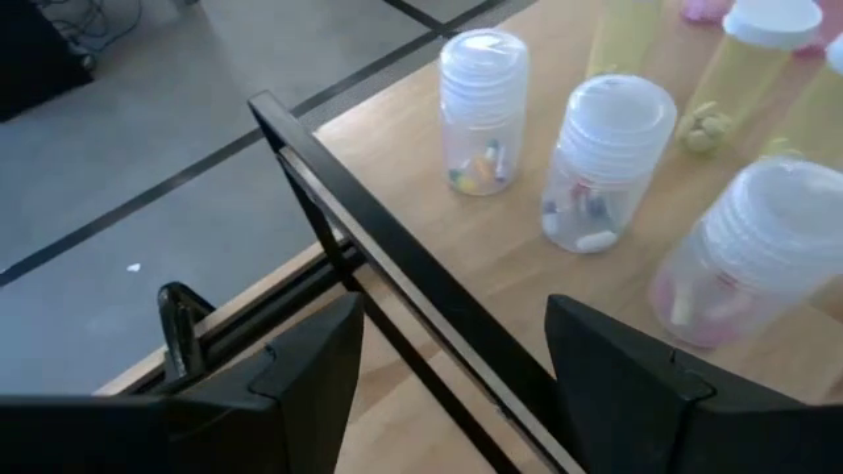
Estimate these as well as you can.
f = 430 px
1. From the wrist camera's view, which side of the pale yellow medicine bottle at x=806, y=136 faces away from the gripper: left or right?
right
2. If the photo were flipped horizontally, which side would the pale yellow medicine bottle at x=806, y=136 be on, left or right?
left
